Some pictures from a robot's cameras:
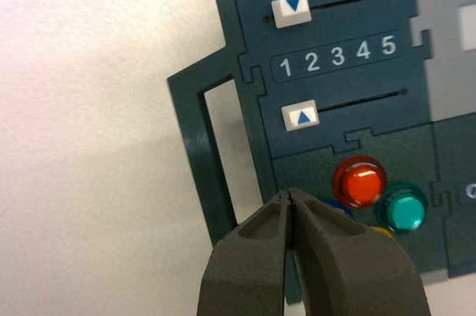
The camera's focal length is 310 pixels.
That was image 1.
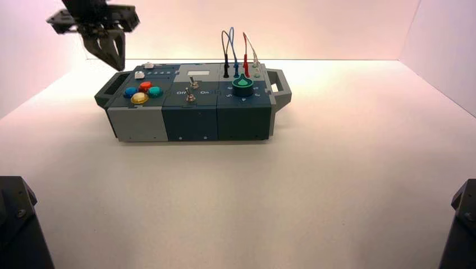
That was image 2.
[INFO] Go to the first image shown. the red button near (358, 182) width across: 32 millimetres.
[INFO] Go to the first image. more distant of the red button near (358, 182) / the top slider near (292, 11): The red button.
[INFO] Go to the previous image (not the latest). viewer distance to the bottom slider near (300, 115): 169 millimetres.
